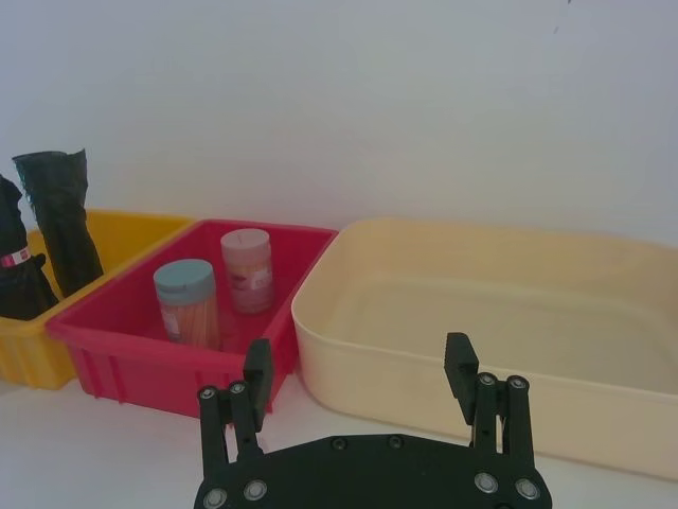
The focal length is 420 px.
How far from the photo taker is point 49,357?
1.080 ft

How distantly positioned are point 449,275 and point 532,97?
206 millimetres

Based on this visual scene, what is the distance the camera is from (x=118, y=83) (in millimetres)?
533

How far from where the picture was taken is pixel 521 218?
18.61 inches

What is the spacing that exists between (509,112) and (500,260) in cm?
15.7

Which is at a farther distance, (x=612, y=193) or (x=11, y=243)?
(x=612, y=193)

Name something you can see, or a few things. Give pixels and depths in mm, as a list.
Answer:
- garbage bag (21, 278): 347 mm

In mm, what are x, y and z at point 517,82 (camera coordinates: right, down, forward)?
(178, -173, 416)

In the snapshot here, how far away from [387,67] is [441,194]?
0.508 ft

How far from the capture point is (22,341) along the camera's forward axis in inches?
12.55

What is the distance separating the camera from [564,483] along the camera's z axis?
0.27 meters

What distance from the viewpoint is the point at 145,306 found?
1.312ft

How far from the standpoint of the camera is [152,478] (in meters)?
0.28

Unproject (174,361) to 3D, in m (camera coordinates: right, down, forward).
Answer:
(-0.114, 0.073, 0.284)

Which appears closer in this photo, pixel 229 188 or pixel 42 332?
pixel 42 332

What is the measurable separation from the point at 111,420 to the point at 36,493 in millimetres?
61

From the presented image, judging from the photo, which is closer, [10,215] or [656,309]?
[10,215]

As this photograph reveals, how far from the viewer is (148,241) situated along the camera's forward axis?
20.53 inches
